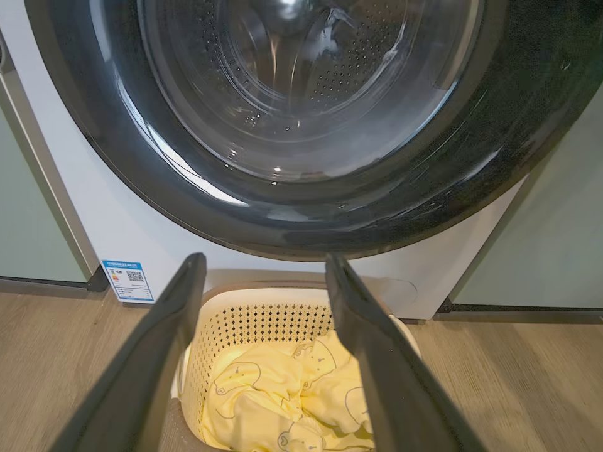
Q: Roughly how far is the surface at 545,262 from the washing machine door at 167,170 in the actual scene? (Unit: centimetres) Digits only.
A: 57.1
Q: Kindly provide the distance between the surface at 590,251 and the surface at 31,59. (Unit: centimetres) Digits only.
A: 78.1
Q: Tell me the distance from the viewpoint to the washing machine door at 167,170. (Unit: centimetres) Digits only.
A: 34.2
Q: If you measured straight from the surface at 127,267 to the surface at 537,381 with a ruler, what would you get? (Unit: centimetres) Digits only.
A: 74.4
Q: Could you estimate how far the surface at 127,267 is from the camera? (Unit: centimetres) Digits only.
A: 49.8
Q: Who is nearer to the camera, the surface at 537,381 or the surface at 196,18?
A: surface at 196,18
